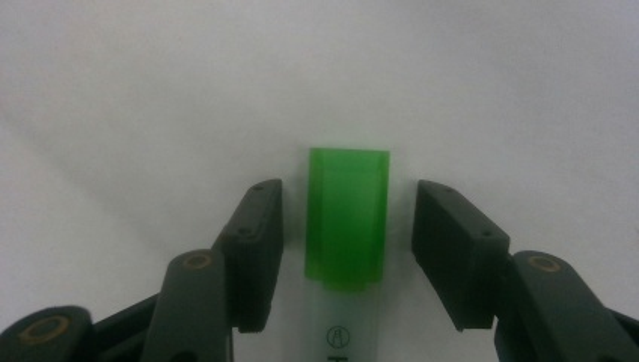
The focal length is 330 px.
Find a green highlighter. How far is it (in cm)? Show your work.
Pixel: (348, 171)
Endpoints: (306, 254), (381, 257)
Size in pixels = sqrt((381 - 306)^2 + (257 - 254)^2) = 75 px
Actual size ≈ 2.2 cm
Distance = focal length * actual size / size in pixels = 330 * 2.2 / 75 = 9.7 cm
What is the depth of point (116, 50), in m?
0.106
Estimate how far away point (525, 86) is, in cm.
10.5
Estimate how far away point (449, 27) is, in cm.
10.3
